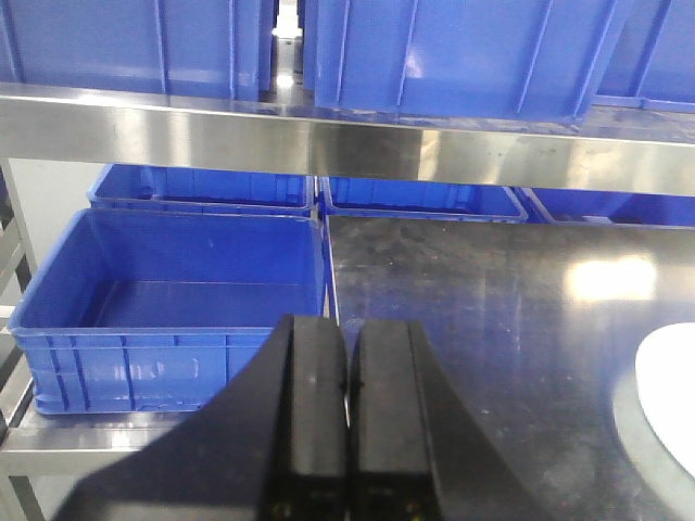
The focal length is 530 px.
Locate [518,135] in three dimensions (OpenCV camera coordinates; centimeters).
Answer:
(17.5, -9.6, 51.7)

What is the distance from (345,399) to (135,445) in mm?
737

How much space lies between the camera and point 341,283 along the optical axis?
458mm

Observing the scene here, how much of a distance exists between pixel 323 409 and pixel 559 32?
544 millimetres

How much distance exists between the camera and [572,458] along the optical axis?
32.8 centimetres

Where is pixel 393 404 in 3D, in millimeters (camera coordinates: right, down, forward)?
(10, 28, 90)

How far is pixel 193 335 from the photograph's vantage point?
2.362 ft

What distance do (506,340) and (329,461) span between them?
35.8cm

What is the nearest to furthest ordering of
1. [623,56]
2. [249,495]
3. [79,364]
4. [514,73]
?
[249,495], [514,73], [623,56], [79,364]

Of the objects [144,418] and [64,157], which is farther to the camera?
[144,418]

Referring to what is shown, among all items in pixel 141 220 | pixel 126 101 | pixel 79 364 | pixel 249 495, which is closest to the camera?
pixel 249 495

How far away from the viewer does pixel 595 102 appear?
673 mm

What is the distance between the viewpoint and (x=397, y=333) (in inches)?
4.30

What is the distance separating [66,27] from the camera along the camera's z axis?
489 millimetres

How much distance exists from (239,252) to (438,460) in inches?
37.87

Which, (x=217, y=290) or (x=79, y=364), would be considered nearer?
(x=79, y=364)

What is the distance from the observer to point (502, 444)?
333mm

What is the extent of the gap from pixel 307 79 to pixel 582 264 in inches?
12.92

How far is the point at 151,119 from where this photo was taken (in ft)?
1.595

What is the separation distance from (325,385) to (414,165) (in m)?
0.445

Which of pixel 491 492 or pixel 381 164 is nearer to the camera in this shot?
pixel 491 492

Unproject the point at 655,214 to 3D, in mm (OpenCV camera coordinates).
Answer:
(653, -44, 1113)

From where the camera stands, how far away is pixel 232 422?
7.9cm
